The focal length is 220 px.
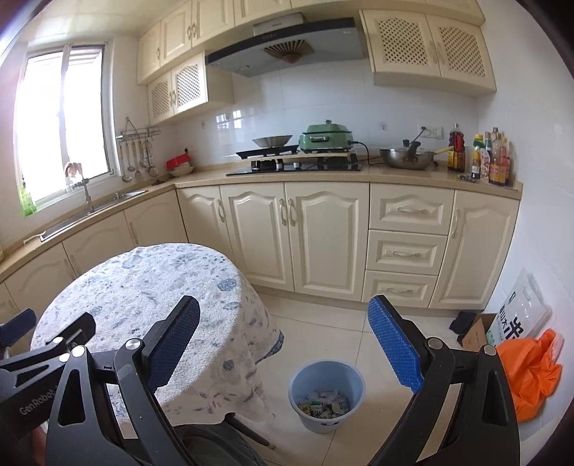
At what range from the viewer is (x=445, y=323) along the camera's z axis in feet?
3.018

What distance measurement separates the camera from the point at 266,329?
437mm

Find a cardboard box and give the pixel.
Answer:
[476, 329]

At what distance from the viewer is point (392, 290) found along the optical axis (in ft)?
3.348

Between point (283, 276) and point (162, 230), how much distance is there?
81.3cm

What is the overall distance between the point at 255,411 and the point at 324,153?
1.015m

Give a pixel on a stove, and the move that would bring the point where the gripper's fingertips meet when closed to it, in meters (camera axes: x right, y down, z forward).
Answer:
[294,165], offset (0.062, -0.387, 0.943)

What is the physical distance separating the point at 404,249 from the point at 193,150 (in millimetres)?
1860

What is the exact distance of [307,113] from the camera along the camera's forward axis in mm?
1319

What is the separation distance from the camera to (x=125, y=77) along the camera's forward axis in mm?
1131

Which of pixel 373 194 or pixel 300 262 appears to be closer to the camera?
pixel 373 194

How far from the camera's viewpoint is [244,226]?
1.231 m

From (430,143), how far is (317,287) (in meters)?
1.138

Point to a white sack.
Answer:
(523,315)

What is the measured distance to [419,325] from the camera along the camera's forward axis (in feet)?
3.178

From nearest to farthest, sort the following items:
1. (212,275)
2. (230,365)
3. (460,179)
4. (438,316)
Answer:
1. (230,365)
2. (212,275)
3. (460,179)
4. (438,316)

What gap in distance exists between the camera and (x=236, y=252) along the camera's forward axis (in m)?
1.343

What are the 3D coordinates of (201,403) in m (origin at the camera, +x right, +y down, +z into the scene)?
(-0.100, 0.207, 0.202)

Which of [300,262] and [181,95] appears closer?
[300,262]

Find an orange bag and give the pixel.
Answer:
(531, 373)

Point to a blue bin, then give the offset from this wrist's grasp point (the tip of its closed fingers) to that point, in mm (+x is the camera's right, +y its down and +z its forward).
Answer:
[325,376], offset (160, 481, 553)

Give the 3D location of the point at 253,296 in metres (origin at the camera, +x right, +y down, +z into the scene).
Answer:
(-0.057, 0.124, 0.438)
